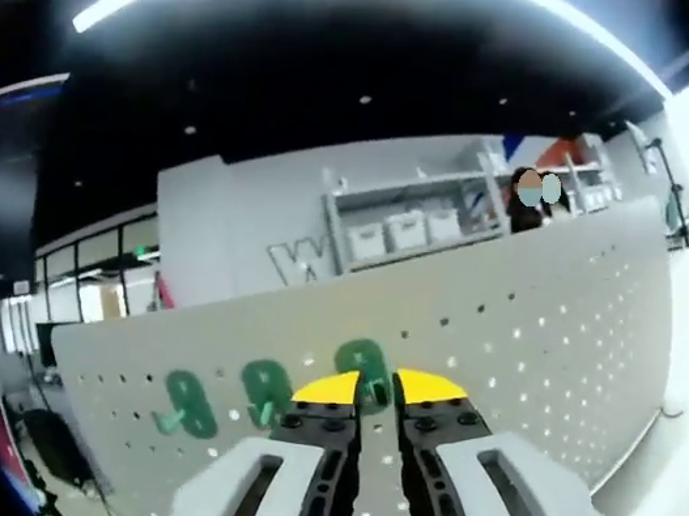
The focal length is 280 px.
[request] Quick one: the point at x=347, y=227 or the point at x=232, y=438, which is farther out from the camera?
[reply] the point at x=347, y=227
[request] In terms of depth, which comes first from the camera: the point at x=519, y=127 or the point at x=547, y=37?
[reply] the point at x=547, y=37
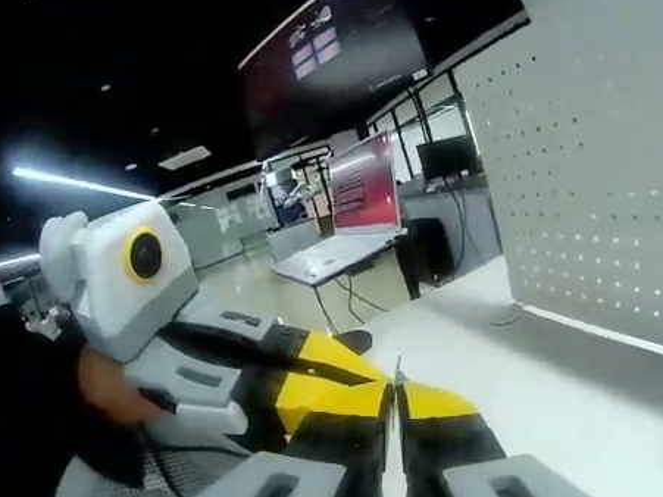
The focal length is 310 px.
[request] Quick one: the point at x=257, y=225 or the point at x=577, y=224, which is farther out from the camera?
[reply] the point at x=257, y=225
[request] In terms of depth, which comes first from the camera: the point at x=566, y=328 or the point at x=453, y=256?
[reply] the point at x=566, y=328
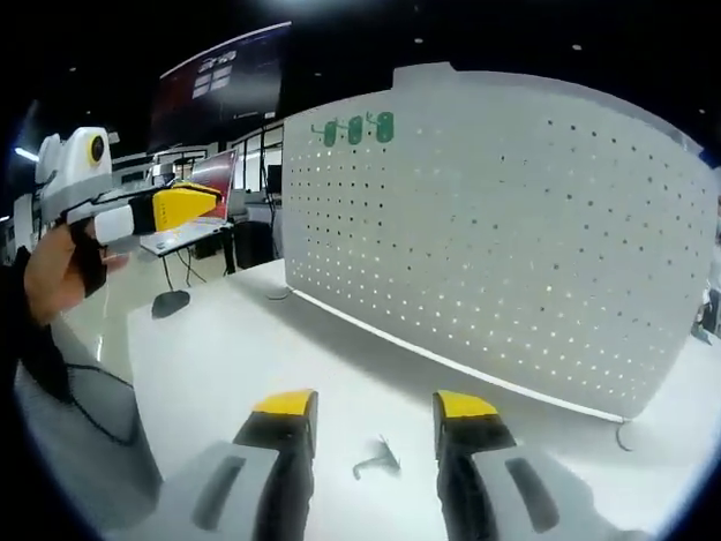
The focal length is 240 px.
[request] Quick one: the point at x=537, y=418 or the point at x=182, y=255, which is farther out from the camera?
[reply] the point at x=182, y=255
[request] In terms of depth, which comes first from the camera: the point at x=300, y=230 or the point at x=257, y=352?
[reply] the point at x=257, y=352
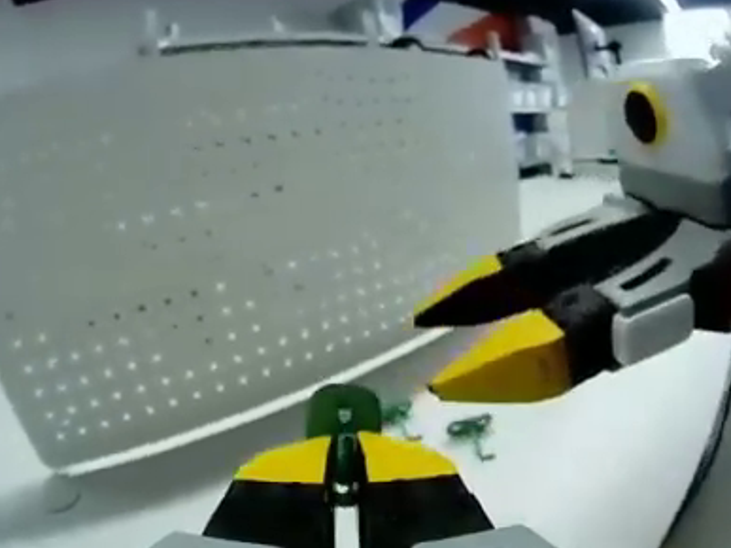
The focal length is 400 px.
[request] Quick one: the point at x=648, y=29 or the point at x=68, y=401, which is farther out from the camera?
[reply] the point at x=648, y=29
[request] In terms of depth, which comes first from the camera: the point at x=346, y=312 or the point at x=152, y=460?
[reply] the point at x=152, y=460
